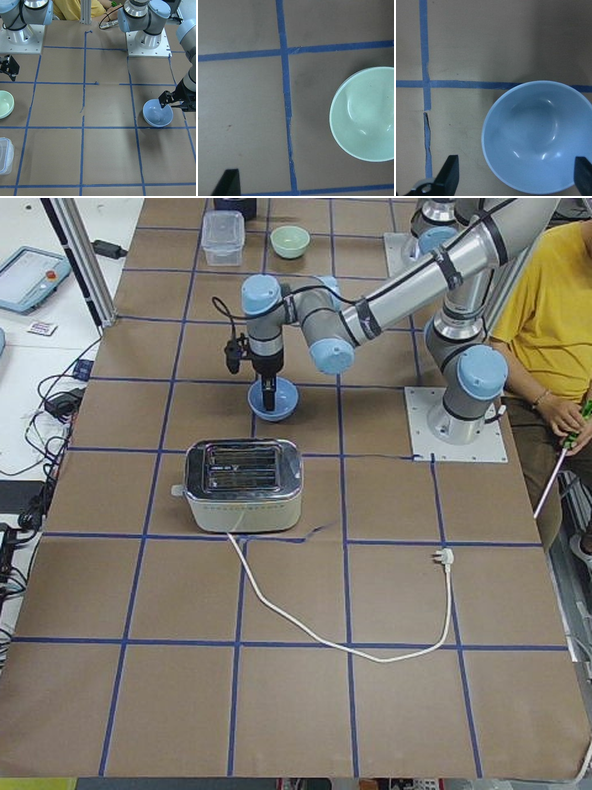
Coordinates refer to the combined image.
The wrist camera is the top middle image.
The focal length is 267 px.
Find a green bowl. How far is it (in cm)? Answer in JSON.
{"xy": [380, 114], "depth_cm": 40.5}
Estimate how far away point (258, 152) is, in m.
0.43
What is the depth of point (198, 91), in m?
0.40
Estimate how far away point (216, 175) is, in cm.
43.5
